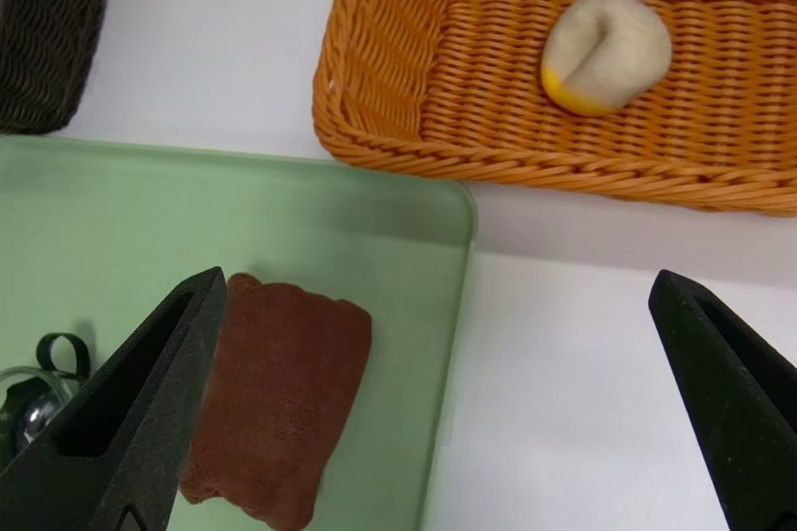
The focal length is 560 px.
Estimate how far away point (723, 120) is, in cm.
30.5
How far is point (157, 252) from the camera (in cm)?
37.8
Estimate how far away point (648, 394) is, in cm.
29.8
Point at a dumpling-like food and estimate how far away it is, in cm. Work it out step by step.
Location: (605, 52)
Edge pixels: (542, 57), (671, 57)
Span in the image = 671 − 542 = 129 px
Real span ≈ 6.6 cm
Depth = focal length × real span / span in the image = 560 × 6.6 / 129 = 28.7 cm
